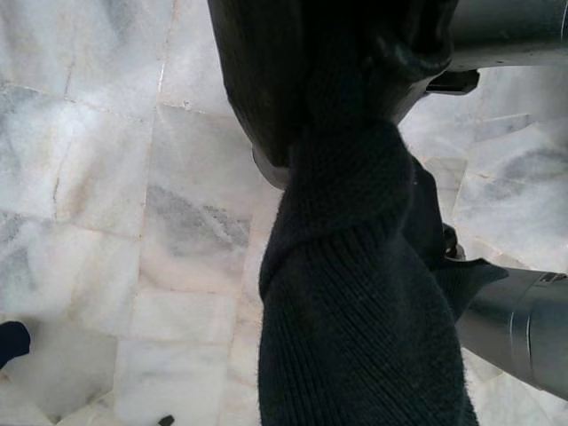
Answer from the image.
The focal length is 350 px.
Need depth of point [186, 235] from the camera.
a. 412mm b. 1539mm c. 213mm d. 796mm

d. 796mm

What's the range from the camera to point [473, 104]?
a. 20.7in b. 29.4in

b. 29.4in

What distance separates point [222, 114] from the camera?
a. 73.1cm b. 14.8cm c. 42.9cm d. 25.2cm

a. 73.1cm

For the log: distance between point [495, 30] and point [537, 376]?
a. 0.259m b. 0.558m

a. 0.259m

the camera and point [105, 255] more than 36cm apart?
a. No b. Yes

b. Yes

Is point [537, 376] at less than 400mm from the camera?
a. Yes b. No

a. Yes

